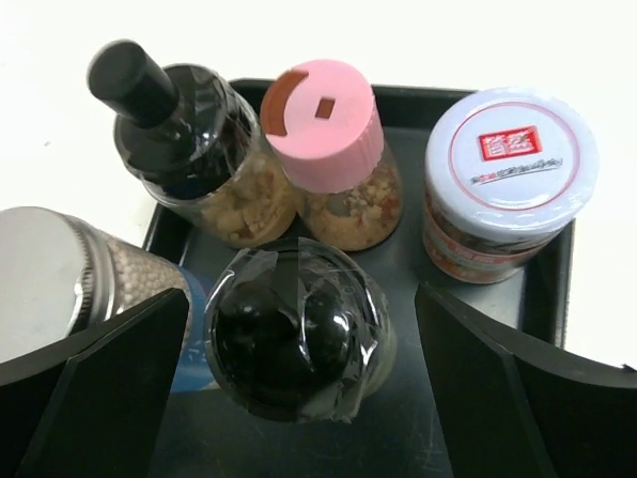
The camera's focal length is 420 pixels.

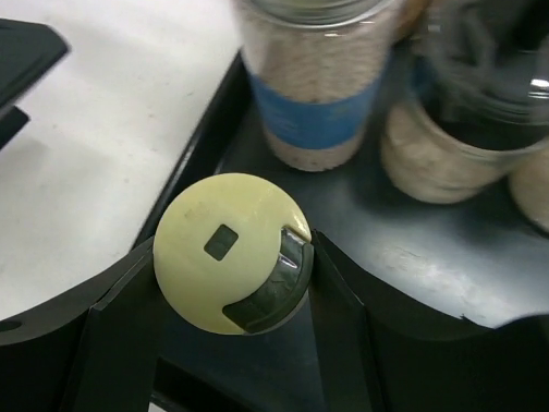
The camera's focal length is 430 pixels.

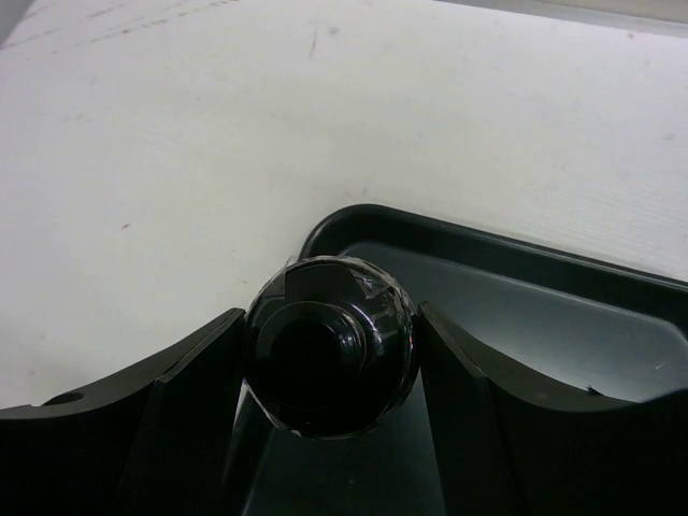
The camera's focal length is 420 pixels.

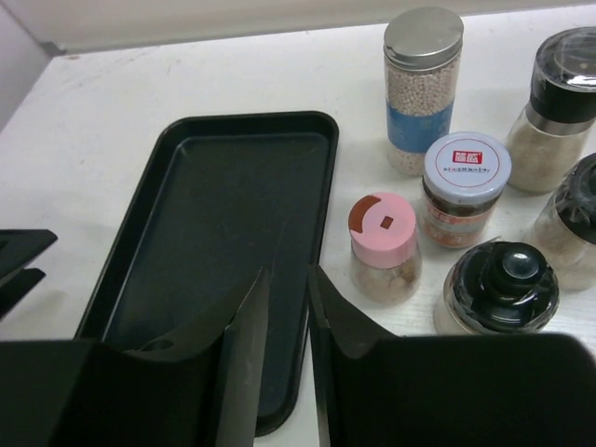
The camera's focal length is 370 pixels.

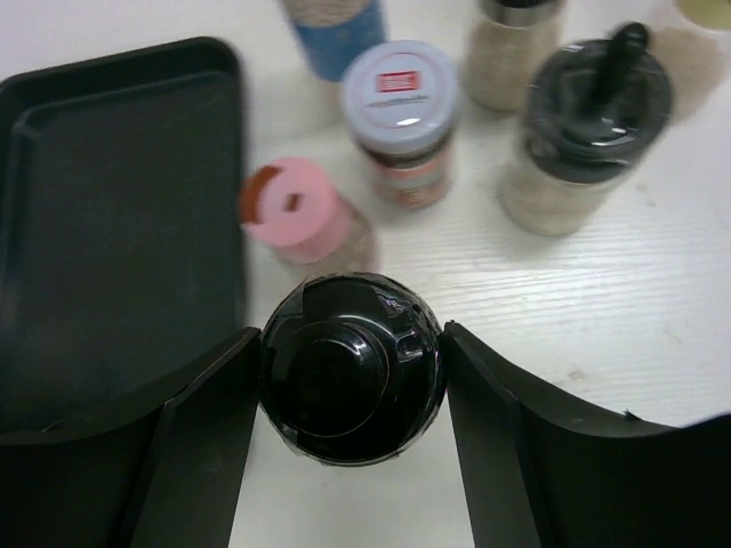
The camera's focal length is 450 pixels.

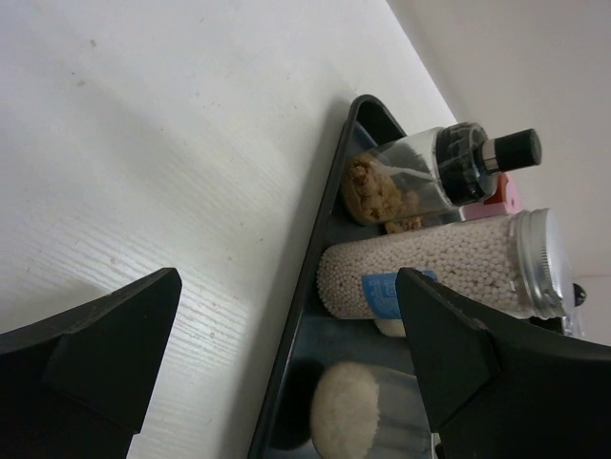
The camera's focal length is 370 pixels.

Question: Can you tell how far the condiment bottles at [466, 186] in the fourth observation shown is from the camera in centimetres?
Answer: 26.5cm

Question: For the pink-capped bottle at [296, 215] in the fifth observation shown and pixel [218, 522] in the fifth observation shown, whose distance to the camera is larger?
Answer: the pink-capped bottle at [296, 215] in the fifth observation shown

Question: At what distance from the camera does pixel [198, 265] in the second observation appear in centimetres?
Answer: 11.5cm

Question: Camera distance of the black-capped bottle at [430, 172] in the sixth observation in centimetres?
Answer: 26.1cm

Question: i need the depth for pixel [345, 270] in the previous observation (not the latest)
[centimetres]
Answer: 26.8cm

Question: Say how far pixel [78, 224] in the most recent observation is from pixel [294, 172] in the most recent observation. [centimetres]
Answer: 15.3cm

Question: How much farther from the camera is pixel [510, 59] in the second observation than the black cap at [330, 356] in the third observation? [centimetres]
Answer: 2.4cm

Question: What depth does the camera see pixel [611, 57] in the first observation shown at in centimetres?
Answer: 26.0cm

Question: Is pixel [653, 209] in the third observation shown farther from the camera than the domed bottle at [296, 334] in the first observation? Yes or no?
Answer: yes

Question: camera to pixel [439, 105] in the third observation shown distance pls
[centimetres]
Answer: 29.8cm

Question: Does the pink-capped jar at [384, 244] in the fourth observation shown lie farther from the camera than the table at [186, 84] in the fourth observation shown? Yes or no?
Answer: no

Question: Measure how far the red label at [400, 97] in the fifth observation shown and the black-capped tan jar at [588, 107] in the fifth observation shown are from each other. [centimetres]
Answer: 8.9cm

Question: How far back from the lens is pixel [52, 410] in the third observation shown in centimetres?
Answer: 6.3cm

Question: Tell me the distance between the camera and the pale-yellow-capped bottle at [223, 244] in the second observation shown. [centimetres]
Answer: 11.5cm

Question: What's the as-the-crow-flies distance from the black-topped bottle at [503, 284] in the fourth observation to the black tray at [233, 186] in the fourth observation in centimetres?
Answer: 32.0cm

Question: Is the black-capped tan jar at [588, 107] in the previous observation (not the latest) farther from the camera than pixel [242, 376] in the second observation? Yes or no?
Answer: no

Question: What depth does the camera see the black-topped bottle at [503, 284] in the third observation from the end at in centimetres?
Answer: 19.4cm

